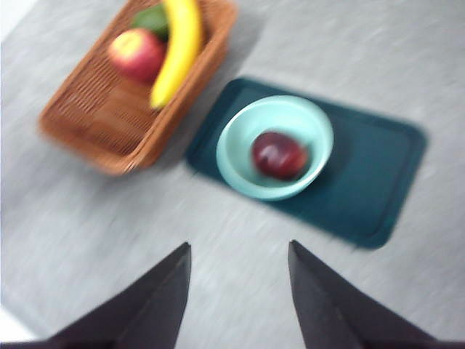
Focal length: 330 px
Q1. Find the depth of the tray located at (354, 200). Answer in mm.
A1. Seen from the camera, the tray located at (354, 200) lies at a depth of 364 millimeters.

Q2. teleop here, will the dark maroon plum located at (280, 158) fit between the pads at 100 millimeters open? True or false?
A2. True

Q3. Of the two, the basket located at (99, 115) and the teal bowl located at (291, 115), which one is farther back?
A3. Of the basket located at (99, 115) and the teal bowl located at (291, 115), the one with the larger depth is the basket.

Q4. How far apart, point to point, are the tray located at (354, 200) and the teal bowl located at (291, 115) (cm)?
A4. A straight line from the tray located at (354, 200) to the teal bowl located at (291, 115) would be 12.0 centimeters long.

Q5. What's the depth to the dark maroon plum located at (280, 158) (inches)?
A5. Relative to the camera, the dark maroon plum located at (280, 158) sits at a depth of 13.7 inches.

